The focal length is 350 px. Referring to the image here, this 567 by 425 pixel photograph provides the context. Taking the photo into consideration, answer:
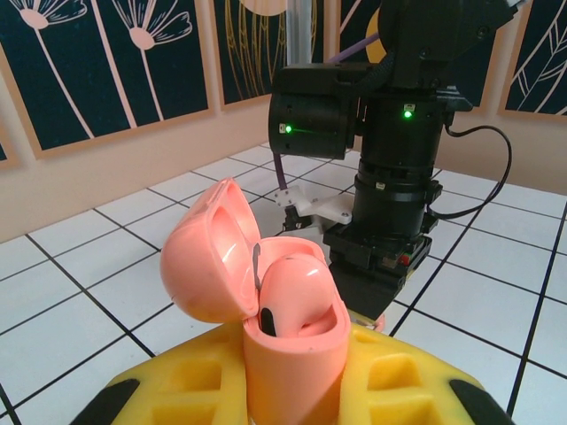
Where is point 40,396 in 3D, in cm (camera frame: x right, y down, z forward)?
(-19.7, 14.9, 28.4)

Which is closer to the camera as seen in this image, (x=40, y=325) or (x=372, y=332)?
(x=372, y=332)

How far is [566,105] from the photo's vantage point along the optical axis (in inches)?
22.32

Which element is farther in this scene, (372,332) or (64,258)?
(64,258)

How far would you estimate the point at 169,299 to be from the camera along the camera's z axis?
0.379 meters

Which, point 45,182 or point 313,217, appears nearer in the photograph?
point 313,217

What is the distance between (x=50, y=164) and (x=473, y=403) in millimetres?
599

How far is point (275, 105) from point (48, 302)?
331 millimetres

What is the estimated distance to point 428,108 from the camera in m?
0.234

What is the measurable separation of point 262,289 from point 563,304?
407mm

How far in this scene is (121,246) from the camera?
47.4 cm

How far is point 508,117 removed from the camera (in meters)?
0.623

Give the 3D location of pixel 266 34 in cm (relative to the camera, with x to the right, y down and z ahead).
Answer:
(-3.4, -39.3, 76.3)

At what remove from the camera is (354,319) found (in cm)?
31.0

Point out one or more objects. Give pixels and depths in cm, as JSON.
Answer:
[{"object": "open coral-pink charging case", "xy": [288, 354], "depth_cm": 6.2}]

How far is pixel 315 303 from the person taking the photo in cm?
7.2

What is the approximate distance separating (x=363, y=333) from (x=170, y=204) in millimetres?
543

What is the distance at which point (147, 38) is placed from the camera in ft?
1.872
